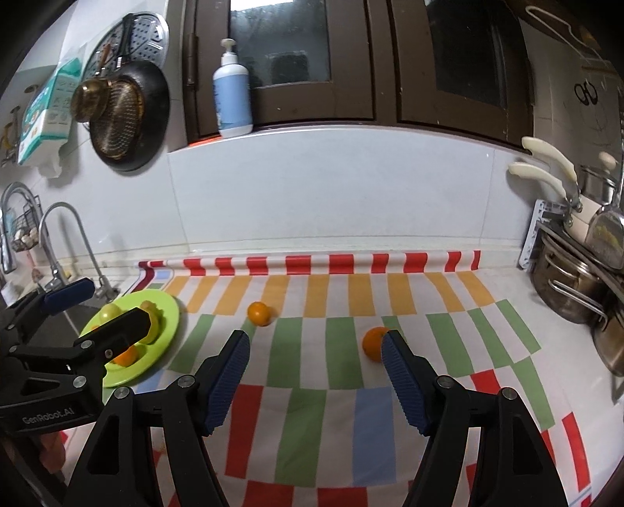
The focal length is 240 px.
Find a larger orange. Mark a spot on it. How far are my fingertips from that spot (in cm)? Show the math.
Where the fingertips would meet: pixel (317, 334), depth ≈ 12.9 cm
Larger orange: pixel (371, 342), depth ≈ 25.4 cm
Ahead = object depth - fingertip depth = 25.4 - 12.9 = 12.5 cm
Right of the fingertips ≈ 6.1 cm
Down from the fingertips ≈ 4.5 cm
Distance = √(ahead² + right² + down²) = √(12.5² + 6.1² + 4.5²) = 14.6 cm
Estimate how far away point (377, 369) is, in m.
0.251
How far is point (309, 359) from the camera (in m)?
0.270
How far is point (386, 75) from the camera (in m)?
0.308
